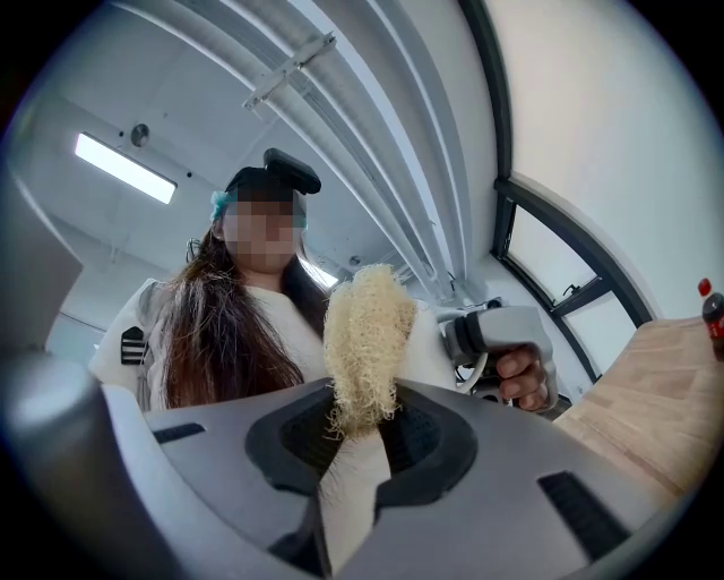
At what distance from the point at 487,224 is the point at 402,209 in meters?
0.750

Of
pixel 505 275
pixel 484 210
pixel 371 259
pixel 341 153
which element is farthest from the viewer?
pixel 371 259

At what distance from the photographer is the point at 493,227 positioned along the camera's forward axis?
1.249 metres

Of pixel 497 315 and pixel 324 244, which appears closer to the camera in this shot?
pixel 497 315

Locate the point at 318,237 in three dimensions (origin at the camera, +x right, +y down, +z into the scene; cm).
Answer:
(-64.9, -78.3, 233.5)

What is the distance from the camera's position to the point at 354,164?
0.744 metres

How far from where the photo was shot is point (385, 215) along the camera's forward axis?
1.071m

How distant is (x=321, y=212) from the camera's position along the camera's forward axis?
2.061m

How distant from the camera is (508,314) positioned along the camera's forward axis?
0.093 metres

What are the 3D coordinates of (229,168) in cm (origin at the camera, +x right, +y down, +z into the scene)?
(-139.6, -128.3, 125.9)

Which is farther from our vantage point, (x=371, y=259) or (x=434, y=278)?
(x=371, y=259)

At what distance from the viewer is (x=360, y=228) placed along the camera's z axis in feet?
8.081

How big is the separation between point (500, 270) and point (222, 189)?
3102 millimetres

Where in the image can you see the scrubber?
[364,344]

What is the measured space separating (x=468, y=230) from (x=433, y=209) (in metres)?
0.349

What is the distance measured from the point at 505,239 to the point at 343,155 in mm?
1465

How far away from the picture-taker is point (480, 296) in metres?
2.002

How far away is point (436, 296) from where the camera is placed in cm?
260.8
